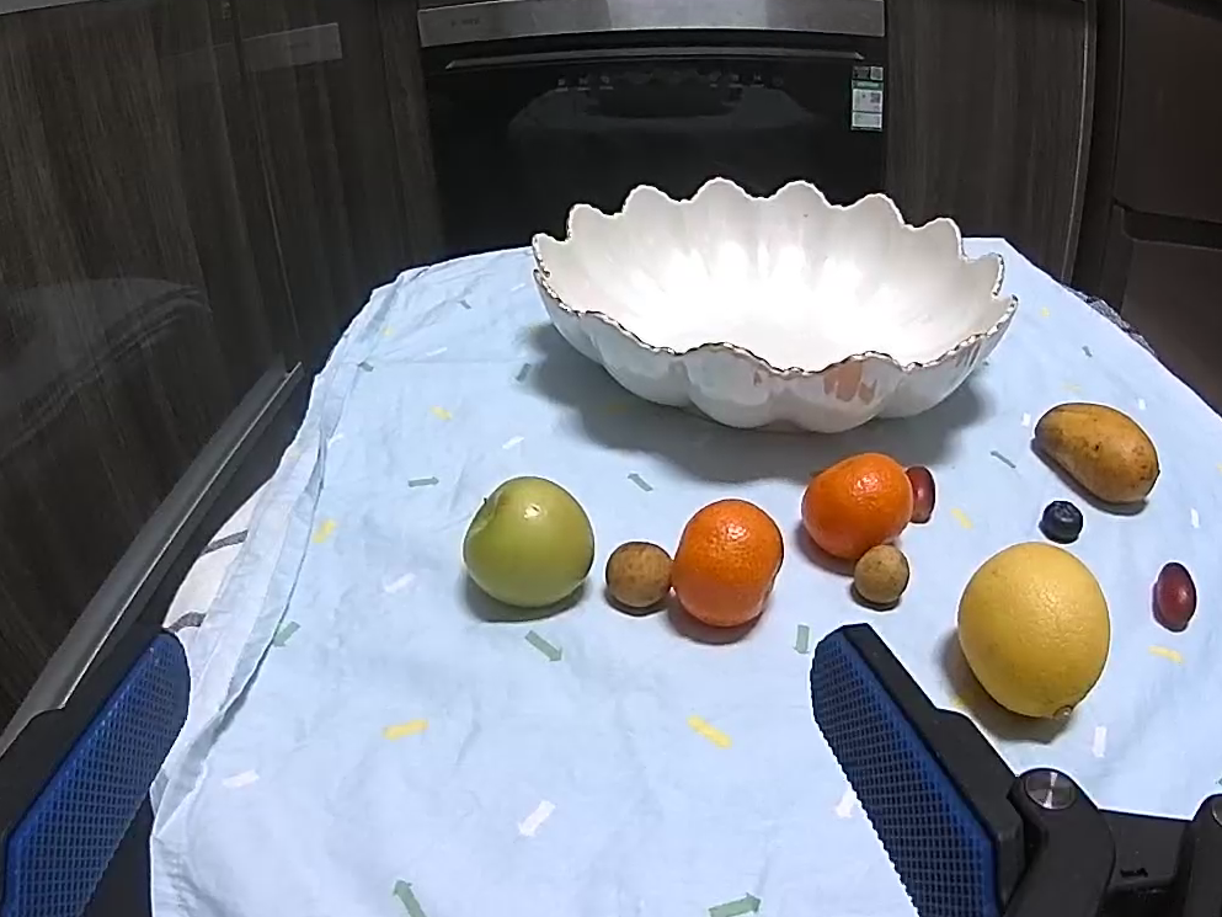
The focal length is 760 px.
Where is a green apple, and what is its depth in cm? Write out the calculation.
Position in the image: (528, 542)
Endpoints: (507, 607), (553, 483)
Span in the image = √((553 − 507)² + (607 − 483)²) = 132 px
Real span ≈ 4.8 cm
Depth = focal length × real span ÷ span in the image = 760 × 4.8 ÷ 132 = 27.6 cm
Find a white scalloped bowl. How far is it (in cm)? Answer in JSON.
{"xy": [774, 305], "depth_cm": 49.7}
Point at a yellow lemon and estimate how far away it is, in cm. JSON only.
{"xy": [1033, 628], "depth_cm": 18.5}
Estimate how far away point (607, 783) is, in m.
0.210
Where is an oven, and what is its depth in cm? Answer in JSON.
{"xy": [651, 121], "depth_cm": 87.8}
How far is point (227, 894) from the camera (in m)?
0.178
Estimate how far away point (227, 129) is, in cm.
51.3
